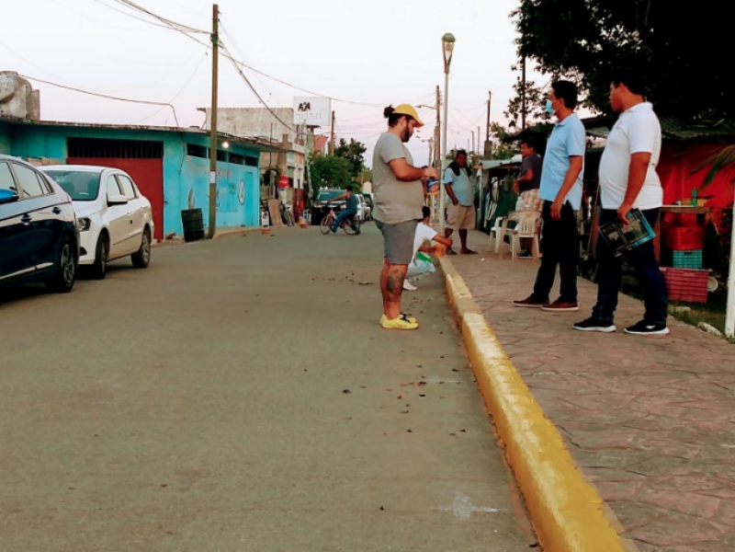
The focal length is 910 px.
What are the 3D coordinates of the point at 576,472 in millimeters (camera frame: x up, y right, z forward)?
(-781, 832, 3609)

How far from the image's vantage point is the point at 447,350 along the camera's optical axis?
7398mm

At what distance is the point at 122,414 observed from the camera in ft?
16.9

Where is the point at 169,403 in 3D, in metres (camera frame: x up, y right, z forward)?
(-0.76, -1.18, 5.41)

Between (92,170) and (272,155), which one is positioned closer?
(92,170)

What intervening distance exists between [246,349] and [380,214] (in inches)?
66.3

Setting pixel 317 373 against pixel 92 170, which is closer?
pixel 317 373

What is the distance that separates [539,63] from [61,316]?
15.1m

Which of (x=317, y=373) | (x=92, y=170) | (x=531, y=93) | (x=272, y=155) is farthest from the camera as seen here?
(x=272, y=155)

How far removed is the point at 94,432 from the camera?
4.77 metres

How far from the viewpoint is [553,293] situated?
9.83 m

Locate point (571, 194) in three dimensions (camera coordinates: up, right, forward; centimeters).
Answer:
(72, 180, 800)

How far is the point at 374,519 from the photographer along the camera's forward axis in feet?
11.7

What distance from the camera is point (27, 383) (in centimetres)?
592

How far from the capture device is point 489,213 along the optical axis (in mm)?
28875

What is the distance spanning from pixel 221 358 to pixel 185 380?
0.79 m

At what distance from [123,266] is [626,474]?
12963 mm

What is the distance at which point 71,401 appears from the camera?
5.44 metres

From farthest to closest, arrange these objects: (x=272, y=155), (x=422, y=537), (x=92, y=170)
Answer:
1. (x=272, y=155)
2. (x=92, y=170)
3. (x=422, y=537)

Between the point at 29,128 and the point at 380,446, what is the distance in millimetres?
29607

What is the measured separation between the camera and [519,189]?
14359 millimetres

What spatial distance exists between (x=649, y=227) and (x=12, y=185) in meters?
6.82
